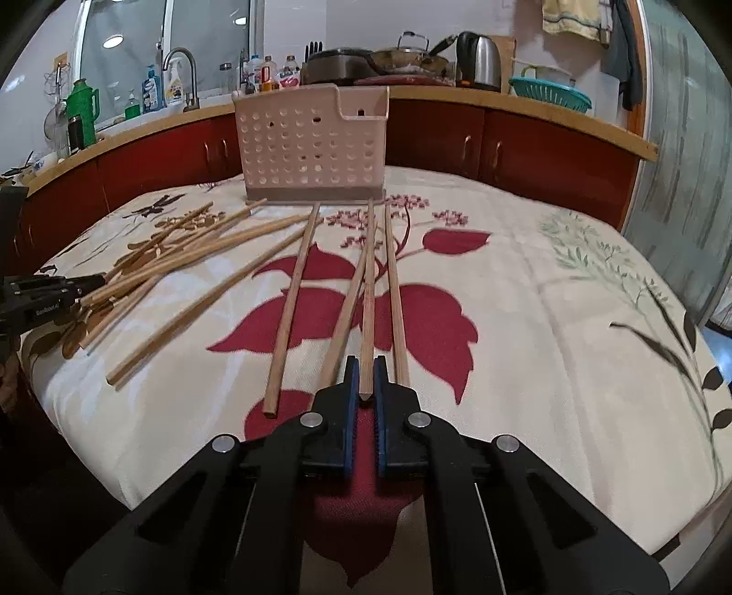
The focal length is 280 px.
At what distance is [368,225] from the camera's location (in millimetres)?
261

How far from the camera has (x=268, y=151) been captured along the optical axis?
290 mm

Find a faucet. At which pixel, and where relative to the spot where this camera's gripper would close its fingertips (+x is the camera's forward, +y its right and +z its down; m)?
(194, 82), offset (0.692, -0.782, -1.001)

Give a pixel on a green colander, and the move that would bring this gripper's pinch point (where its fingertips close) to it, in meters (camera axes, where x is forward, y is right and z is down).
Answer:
(551, 94), offset (0.416, 0.556, -0.639)

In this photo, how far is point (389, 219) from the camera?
285mm

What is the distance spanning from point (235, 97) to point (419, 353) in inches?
59.44

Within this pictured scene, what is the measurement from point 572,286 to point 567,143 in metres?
0.465

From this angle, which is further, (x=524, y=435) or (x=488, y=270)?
(x=488, y=270)

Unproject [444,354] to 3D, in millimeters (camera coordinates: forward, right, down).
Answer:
(147, 42, 32)

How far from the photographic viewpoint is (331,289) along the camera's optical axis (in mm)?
191

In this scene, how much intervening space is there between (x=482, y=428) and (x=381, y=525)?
62 millimetres

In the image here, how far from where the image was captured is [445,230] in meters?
0.270

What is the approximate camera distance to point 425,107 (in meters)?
0.610

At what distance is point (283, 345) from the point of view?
145 millimetres

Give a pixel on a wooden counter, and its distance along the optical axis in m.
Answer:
[526,108], 0.437 m

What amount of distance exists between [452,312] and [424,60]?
3.304ft

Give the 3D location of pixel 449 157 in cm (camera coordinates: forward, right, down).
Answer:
(63.9, 21.3, -35.1)

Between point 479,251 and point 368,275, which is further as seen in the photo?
point 479,251

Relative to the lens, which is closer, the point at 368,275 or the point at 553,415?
the point at 553,415

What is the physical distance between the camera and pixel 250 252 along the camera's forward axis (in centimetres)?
23.5
